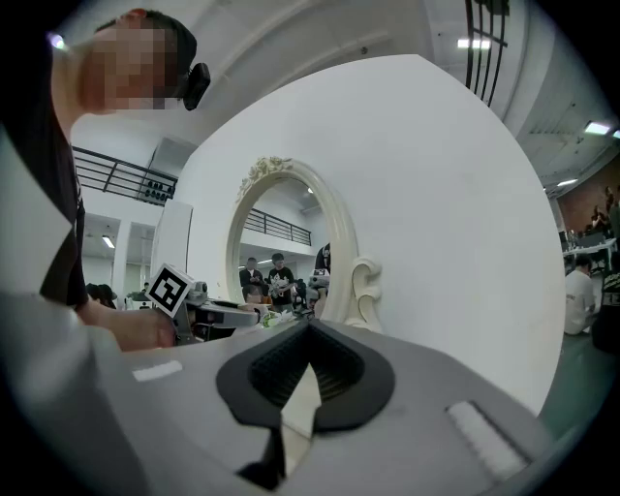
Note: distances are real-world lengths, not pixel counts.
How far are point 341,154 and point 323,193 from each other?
14.0 cm

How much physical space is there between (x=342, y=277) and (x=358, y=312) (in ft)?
0.266

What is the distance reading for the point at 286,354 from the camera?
7.4 centimetres

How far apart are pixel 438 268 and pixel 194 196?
1.756m

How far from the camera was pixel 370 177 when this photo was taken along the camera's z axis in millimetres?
322

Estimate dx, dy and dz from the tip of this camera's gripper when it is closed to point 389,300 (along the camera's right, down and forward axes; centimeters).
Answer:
(16.6, 5.6, 15.6)

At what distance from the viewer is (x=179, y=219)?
3.402 feet

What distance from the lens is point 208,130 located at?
124.14 inches

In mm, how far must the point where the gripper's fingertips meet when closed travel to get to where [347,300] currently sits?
210

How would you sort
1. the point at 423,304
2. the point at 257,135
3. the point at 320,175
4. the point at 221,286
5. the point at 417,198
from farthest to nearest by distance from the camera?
the point at 257,135 > the point at 221,286 > the point at 320,175 > the point at 417,198 > the point at 423,304

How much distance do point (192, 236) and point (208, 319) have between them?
1150 millimetres

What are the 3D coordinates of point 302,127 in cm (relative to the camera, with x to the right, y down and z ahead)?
(-2.9, -45.4, 46.6)

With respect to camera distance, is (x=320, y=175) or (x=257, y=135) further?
(x=257, y=135)

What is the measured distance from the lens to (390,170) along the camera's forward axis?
301mm

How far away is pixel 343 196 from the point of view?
34.8 centimetres

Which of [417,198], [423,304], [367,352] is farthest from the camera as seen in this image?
[417,198]

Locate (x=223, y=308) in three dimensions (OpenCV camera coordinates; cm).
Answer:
(-14.9, 10.6, 21.8)

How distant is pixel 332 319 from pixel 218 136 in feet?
6.399

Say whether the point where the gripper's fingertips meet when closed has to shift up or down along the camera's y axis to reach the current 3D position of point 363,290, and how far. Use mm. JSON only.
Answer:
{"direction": "down", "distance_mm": 35}

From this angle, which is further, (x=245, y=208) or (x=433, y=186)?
(x=245, y=208)

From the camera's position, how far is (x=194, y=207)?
109.9 cm

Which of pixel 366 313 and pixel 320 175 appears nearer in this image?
pixel 366 313

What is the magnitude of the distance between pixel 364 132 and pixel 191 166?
2.587m

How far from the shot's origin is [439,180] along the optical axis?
0.803ft

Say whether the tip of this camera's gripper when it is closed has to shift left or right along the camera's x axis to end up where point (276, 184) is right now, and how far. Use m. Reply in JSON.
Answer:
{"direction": "left", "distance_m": 0.120}

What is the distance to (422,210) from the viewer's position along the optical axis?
258 millimetres

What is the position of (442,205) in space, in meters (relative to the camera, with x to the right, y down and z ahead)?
(0.275, -0.085, 0.238)
